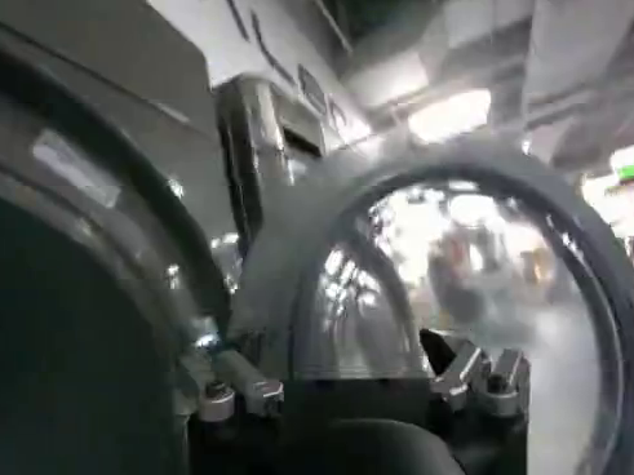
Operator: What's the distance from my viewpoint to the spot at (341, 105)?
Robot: about 5113 mm
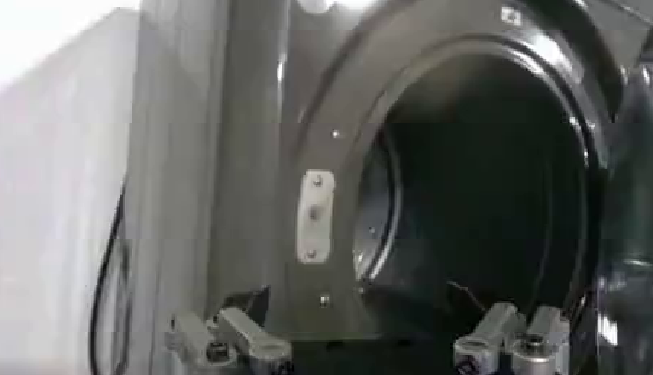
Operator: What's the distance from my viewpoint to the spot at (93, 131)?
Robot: about 1042 mm
